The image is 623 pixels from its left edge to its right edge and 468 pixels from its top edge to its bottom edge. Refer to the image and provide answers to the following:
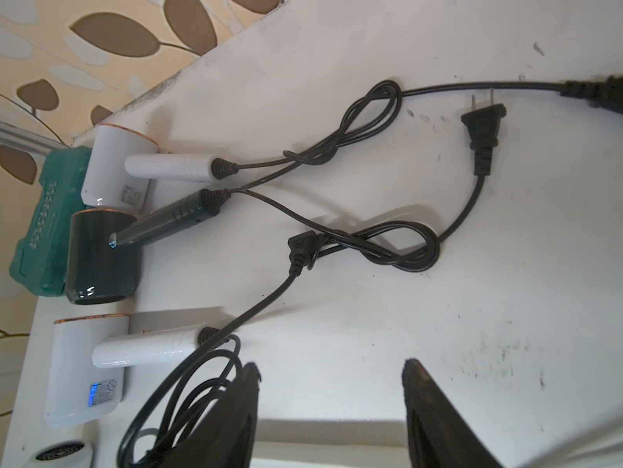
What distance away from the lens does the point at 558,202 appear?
0.163 m

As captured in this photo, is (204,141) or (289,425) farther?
(204,141)

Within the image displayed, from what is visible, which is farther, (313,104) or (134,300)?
(134,300)

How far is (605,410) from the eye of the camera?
0.137 m

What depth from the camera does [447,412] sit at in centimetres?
7.1

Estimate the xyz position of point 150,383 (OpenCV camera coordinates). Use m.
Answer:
(-0.198, 0.172, 0.341)

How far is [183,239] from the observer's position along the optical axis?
1.174 ft

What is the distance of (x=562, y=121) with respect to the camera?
170 mm

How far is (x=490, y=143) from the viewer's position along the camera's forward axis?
180mm

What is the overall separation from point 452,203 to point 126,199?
419 millimetres

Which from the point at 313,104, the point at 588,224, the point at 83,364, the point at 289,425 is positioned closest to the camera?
the point at 588,224

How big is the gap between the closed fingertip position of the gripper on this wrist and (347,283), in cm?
13.6

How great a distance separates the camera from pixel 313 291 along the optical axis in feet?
0.800

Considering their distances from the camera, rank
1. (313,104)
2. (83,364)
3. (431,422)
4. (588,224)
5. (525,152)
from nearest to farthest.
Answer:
1. (431,422)
2. (588,224)
3. (525,152)
4. (313,104)
5. (83,364)

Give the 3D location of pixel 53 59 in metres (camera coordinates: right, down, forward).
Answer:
(-0.420, -0.264, 0.447)

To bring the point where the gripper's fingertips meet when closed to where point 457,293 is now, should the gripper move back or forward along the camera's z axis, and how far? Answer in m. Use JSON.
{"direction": "forward", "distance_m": 0.089}

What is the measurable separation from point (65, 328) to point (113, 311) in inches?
3.33

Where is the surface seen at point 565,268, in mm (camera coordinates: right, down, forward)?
(160, 20, 156)

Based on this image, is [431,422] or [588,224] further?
[588,224]

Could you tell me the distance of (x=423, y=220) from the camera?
205 mm

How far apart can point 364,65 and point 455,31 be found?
0.084 m

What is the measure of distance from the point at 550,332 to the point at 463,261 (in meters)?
0.061

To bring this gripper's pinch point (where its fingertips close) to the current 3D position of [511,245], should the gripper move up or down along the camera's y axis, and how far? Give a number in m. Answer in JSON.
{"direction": "up", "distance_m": 0.041}

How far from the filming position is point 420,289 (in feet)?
0.650

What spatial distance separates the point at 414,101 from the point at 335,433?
27.0cm

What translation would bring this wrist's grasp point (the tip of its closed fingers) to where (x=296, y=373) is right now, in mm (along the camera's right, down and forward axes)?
(-18, 67, 143)

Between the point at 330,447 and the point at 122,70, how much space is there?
1.949 ft
